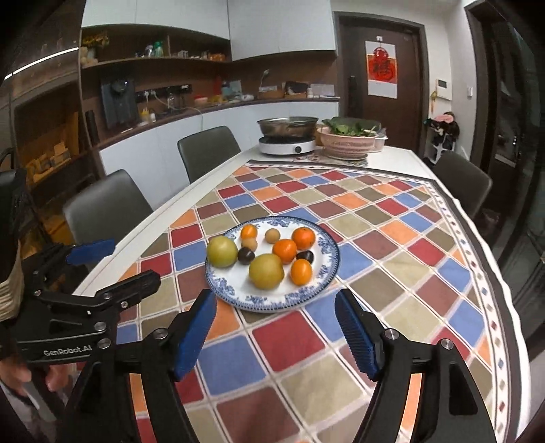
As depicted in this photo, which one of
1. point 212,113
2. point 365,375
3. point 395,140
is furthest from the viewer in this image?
point 395,140

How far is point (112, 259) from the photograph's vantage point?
374 mm

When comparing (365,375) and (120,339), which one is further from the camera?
(120,339)

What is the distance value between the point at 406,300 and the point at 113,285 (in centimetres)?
33.5

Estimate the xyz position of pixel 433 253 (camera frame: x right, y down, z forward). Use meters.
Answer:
(0.301, 0.035, 0.318)

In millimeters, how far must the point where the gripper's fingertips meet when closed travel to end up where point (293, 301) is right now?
143

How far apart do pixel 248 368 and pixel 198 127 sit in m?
1.47

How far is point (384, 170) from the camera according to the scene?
2.181 feet

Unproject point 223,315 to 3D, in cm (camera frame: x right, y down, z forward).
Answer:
(-7.1, 10.9, 26.4)

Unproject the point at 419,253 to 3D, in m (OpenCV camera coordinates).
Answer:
(0.265, 0.034, 0.322)

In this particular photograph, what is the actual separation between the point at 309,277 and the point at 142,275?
0.714ft

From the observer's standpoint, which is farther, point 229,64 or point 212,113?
point 229,64

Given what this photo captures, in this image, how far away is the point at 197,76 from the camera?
5.001 feet

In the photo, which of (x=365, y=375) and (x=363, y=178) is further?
(x=363, y=178)

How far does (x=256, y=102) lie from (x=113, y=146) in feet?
4.86

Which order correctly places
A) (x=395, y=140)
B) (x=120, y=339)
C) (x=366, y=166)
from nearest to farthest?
(x=120, y=339) → (x=366, y=166) → (x=395, y=140)

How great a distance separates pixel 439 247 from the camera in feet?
1.07

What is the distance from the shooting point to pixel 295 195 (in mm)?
528

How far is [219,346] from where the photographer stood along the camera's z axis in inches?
8.89

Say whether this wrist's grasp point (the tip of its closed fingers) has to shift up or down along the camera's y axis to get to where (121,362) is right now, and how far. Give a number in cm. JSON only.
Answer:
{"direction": "down", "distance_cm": 1.8}

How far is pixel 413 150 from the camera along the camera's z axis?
6.195 ft

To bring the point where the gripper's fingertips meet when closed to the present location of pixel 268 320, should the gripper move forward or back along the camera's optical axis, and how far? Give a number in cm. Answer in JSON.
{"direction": "forward", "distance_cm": 12.6}

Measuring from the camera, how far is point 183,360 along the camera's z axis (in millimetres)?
69

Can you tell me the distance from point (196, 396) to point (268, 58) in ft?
8.00

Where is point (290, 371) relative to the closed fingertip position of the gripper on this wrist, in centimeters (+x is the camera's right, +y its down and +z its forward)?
(1.5, 11.5, 6.7)

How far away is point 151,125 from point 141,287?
1.18 meters

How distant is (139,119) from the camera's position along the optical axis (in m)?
1.09
